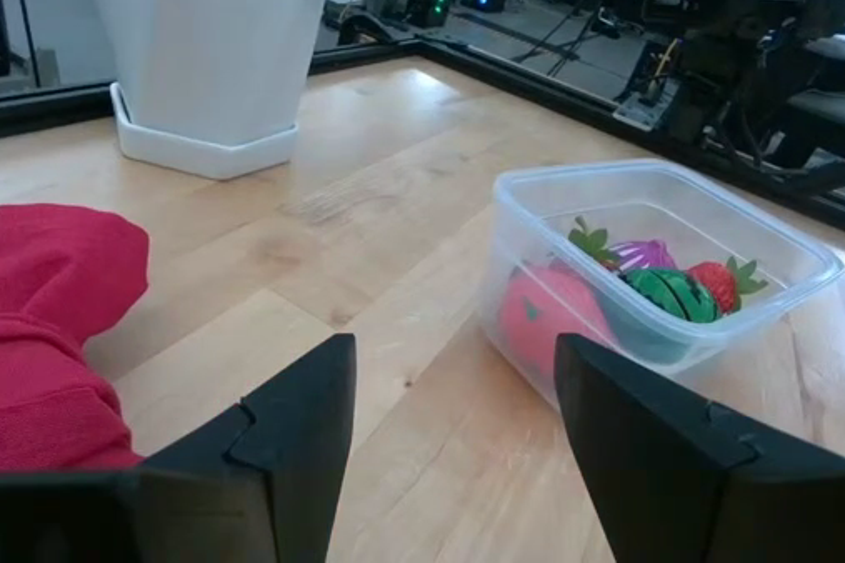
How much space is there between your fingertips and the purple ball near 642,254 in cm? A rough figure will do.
25
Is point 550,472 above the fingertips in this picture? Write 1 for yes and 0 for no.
0
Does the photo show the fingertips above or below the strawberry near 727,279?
below
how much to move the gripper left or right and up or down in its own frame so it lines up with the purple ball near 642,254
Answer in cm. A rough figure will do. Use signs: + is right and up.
13, -5
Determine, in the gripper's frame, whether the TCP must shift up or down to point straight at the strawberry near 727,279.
down
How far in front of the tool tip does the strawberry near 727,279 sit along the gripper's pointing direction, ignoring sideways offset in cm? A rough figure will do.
17
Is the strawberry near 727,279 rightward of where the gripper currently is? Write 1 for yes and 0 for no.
1
